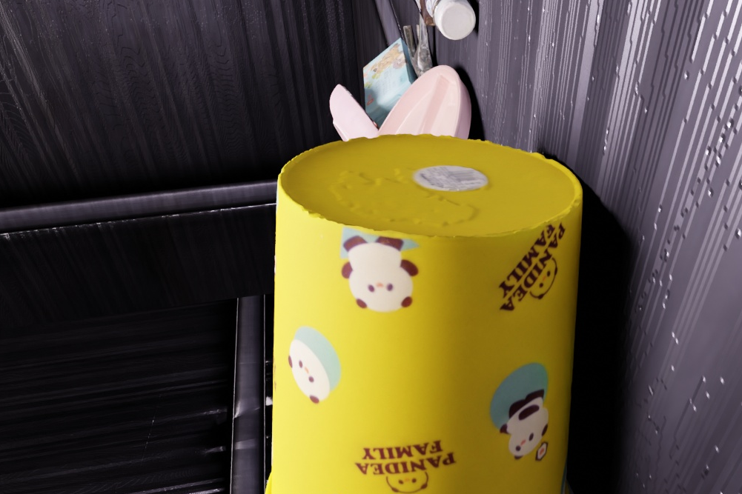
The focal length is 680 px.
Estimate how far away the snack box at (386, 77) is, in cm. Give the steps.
Endpoints: (408, 48), (364, 108)
Actual size: about 10.3 cm
Size in pixels = sqrt((408 - 364)^2 + (108 - 48)^2) = 74 px
Depth = focal length * actual size / size in pixels = 680 * 10.3 / 74 = 94.6 cm
